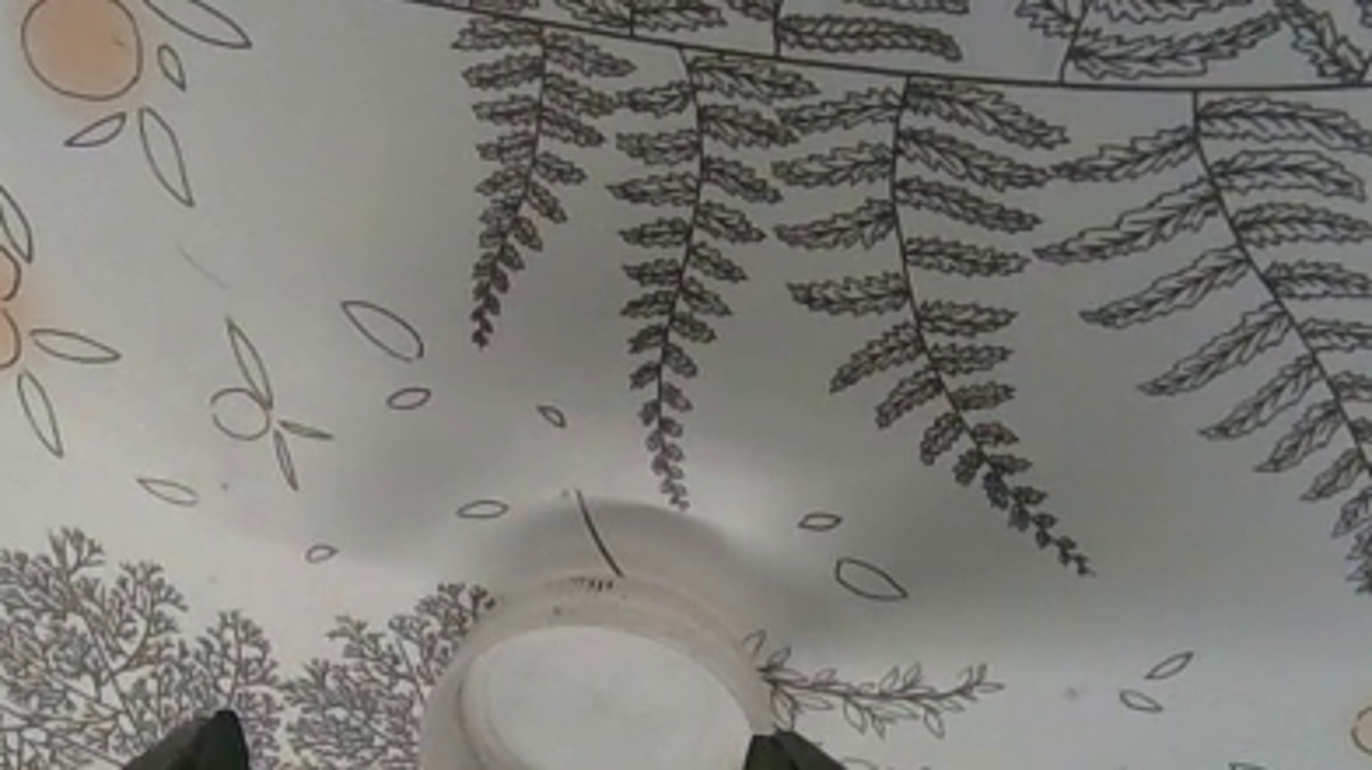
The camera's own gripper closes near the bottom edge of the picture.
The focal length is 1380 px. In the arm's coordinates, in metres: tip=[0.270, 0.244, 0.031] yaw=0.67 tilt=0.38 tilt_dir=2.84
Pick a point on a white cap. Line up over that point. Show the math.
White cap: at (600, 729)
Going straight down, the gripper lands at: (527, 656)
Gap right in the image ≈ 0.010 m
Gap up in the image ≈ -0.010 m
Image right, in the arm's axes = (cos(yaw), sin(yaw)) = (cos(0.67), sin(0.67)) = (0.784, 0.621)
Image up, in the arm's axes = (-sin(yaw), cos(yaw)) = (-0.621, 0.784)
Move = gap right × image right + gap up × image up = 0.010 × (0.784, 0.621) + (-0.010) × (-0.621, 0.784) = (0.014, -0.002) m
Target = tip + move = (0.270, 0.244) + (0.014, -0.002) = (0.284, 0.242) m
Length of the move = √(0.014² + (-0.002)²) = 0.014 m
Lined up to begin with (within 0.02 m)? 0.014 < 0.02, so yes
